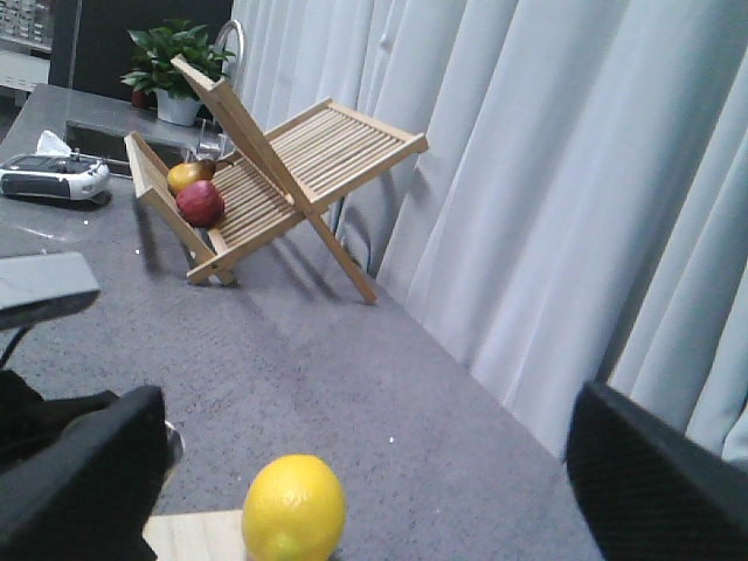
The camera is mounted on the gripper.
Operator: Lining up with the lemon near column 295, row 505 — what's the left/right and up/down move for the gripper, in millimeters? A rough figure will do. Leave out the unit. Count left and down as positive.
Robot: (47, 180)
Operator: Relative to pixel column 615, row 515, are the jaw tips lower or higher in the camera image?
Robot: higher
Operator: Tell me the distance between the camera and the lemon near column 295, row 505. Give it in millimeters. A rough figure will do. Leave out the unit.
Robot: 340
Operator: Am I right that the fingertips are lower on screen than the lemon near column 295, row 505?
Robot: no
